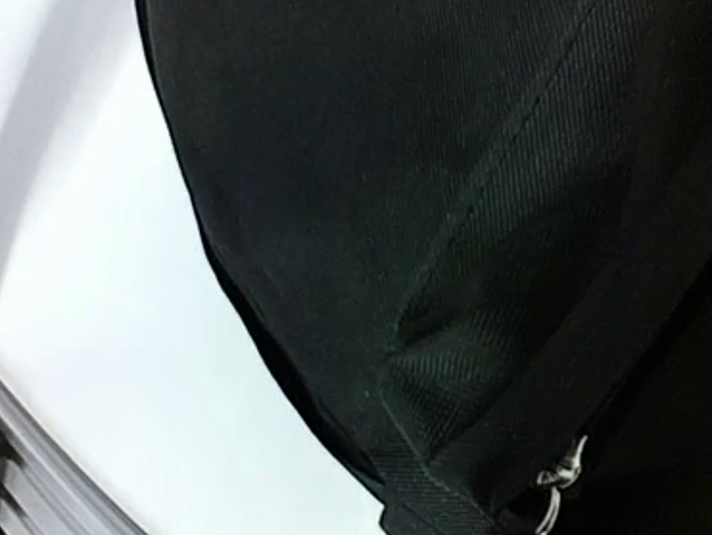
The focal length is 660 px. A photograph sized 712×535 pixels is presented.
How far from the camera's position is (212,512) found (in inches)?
11.36

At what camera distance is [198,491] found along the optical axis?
0.294 m

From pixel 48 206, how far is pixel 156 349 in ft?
0.452

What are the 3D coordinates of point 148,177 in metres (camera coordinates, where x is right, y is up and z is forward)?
(-0.109, 0.047, 0.335)

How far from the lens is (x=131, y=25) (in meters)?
0.365

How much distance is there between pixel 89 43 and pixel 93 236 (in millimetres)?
131

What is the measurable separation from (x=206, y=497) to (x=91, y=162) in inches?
7.90

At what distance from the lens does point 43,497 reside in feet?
1.122

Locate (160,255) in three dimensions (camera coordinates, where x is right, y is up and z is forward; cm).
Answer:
(-9.8, 0.6, 32.2)

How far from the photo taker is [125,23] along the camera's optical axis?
36.7cm

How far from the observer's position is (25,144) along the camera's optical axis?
407 mm

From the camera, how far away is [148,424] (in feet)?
1.031

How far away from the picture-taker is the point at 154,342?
0.317 metres
